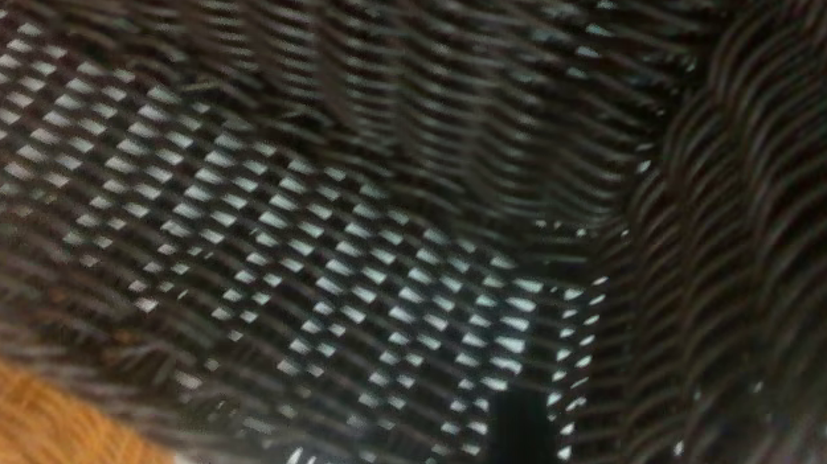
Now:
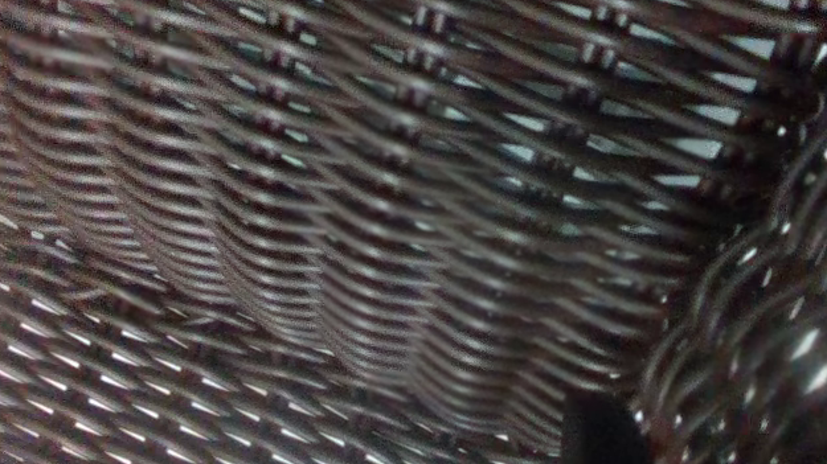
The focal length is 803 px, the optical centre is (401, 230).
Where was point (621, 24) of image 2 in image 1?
out of view
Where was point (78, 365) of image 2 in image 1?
[136, 149]
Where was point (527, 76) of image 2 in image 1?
out of view
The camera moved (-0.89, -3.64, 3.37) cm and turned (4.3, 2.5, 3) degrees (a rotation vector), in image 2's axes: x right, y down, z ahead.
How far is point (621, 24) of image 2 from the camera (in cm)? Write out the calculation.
In image 1: out of view, so can't triangulate
Estimated depth ≈ 13.1 cm
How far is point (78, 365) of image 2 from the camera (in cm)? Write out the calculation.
In image 1: (136, 149)
Lens distortion: small
Corrected for the turn = (136, 149) rotated by (-4.3, -2.5, -3) degrees = (95, 224)
Disparity in y = 224 − 365 = -141 px
Pixels from centre = 224 − 230 = -6 px
Depth = (focal length × move down − pixels from centre × move ahead) ÷ disparity = (803 × (-3.64) − (-6) × 3.37) ÷ (-141) = (-2922.92 − (-20.22)) ÷ (-141) = -2902.7 ÷ (-141) = 20.6 cm
